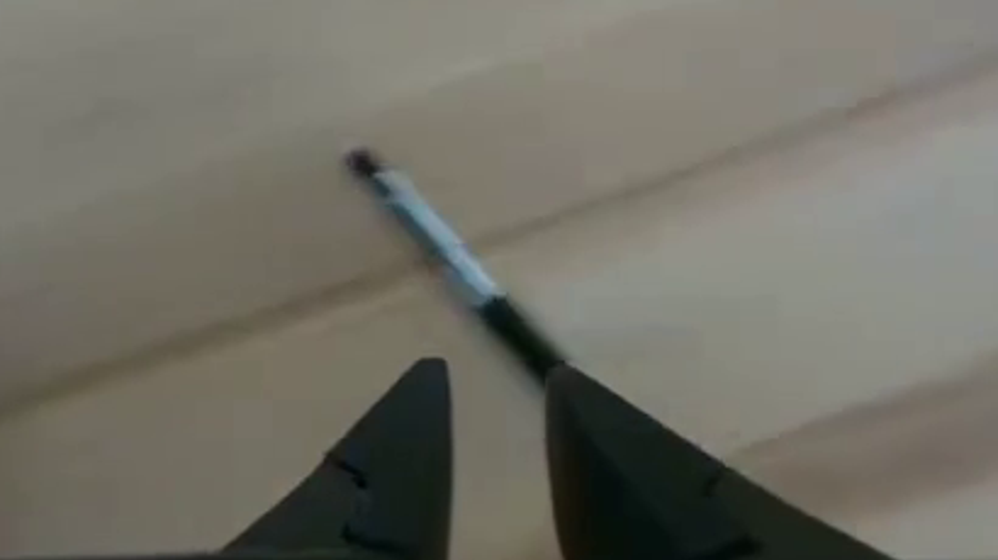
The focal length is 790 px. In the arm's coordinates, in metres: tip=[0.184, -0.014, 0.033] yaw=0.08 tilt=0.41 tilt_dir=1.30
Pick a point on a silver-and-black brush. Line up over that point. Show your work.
Silver-and-black brush: pixel (439, 247)
Spot straight below the gripper: (459, 368)
Gap right in the image ≈ -0.003 m
Gap up in the image ≈ 0.022 m
Image right, in the arm's axes = (cos(yaw), sin(yaw)) = (cos(0.08), sin(0.08)) = (0.997, 0.080)
Image up, in the arm's axes = (-sin(yaw), cos(yaw)) = (-0.080, 0.997)
Move = gap right * image right + gap up * image up = -0.003 * (0.997, 0.080) + 0.022 * (-0.080, 0.997) = (-0.005, 0.022) m
Target = tip + move = (0.184, -0.014) + (-0.005, 0.022) = (0.179, 0.008) m
Distance to move = sqrt((-0.005)^2 + 0.022^2) = 0.023 m
Lined up already (within 0.02 m)? 0.023 >= 0.02, so no
